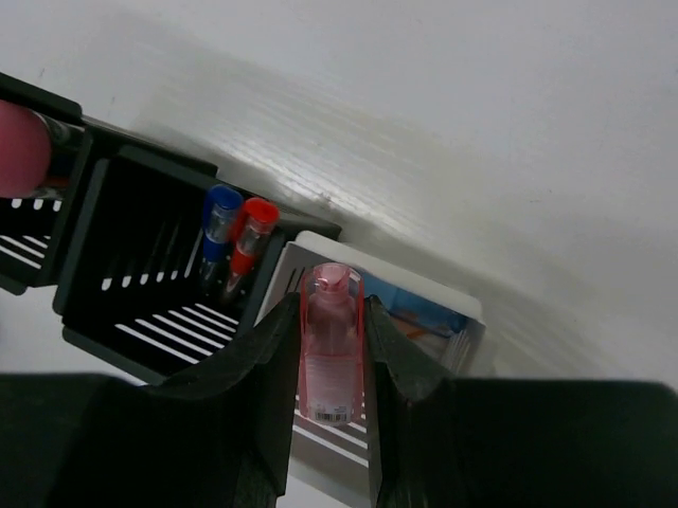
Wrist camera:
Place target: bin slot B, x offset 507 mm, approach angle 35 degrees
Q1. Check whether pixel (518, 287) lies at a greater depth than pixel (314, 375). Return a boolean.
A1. true

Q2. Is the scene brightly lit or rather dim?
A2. Rather dim

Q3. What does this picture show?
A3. A dark gripper holds a small pinkish bottle over a pale slotted bin, next to black slotted bins with a blue pen and a red pen in one of them, all on a white surface.

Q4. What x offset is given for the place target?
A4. 507 mm

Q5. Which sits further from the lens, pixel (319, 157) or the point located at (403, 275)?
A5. Of the point located at (403, 275) and pixel (319, 157), the one sitting further away is pixel (319, 157).

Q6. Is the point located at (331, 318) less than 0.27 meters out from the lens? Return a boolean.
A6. true

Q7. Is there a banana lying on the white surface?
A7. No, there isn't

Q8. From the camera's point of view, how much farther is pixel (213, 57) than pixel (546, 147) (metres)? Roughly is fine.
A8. Taking pixel (546, 147) as the reference, pixel (213, 57) is farther away by 0.04 meters.

